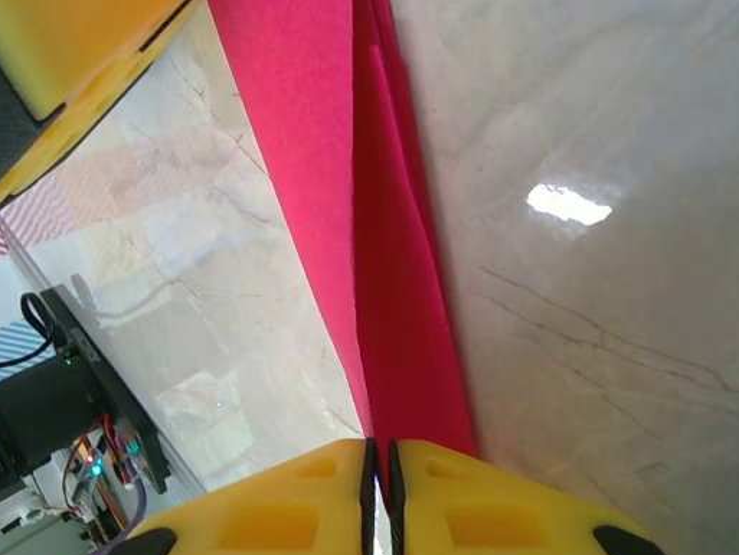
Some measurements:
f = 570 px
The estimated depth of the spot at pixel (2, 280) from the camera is 63 centimetres.
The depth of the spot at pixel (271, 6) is 8 centimetres.
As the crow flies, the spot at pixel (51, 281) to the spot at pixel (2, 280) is 24 centimetres.
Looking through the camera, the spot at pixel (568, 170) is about 6 centimetres away.
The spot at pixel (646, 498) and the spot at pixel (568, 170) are 4 centimetres apart.
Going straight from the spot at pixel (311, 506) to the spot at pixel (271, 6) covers 7 centimetres.
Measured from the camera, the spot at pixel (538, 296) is 7 centimetres away.
